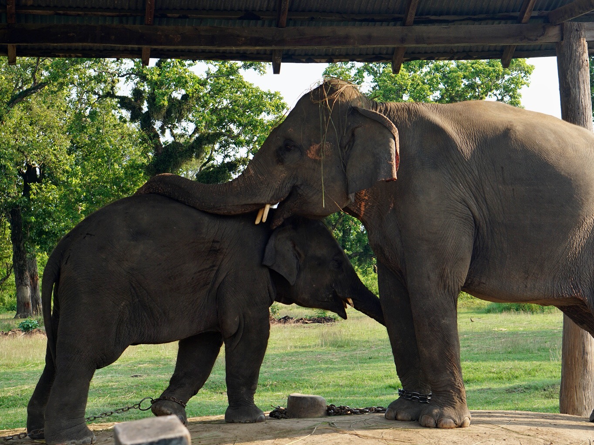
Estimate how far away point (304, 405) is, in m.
6.680
